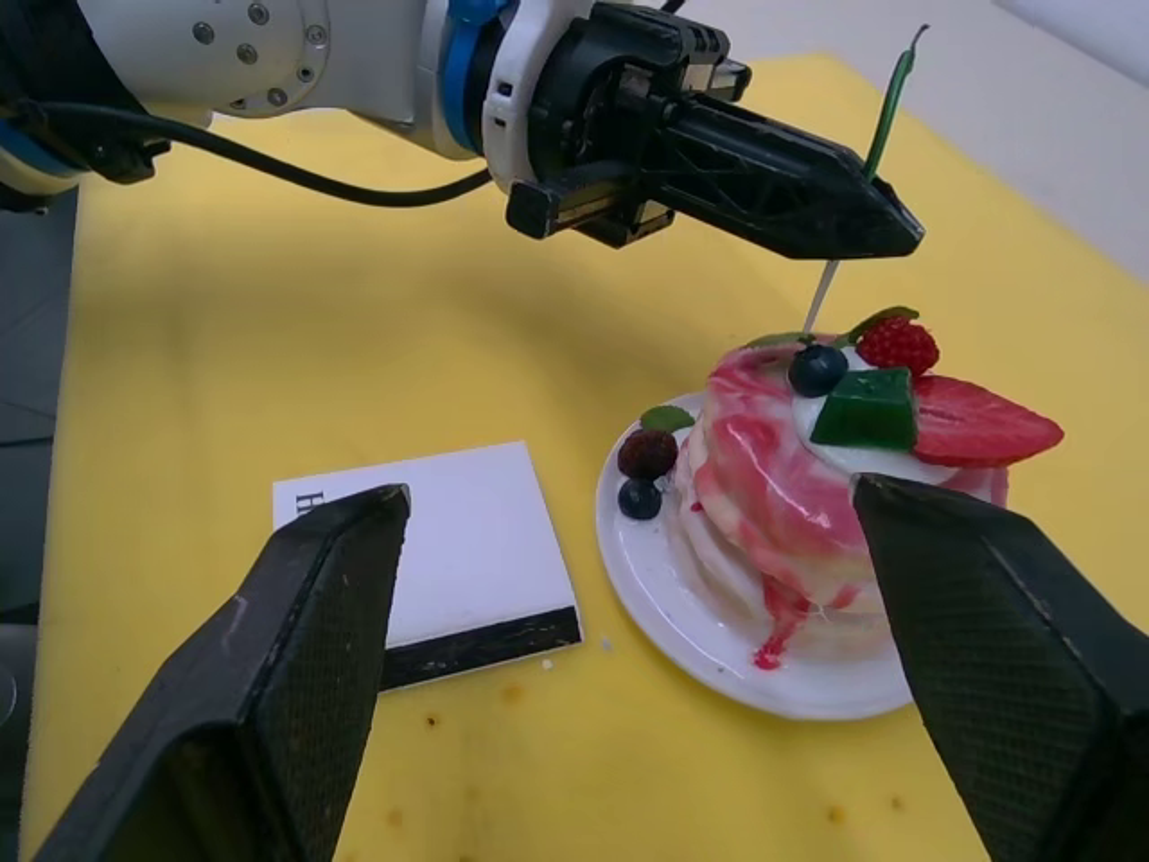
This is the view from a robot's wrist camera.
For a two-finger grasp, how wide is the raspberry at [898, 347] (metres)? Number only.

0.017

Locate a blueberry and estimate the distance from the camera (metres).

[817, 372], 0.173 m

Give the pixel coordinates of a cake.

[830, 474]

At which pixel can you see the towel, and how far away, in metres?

Towel not visible

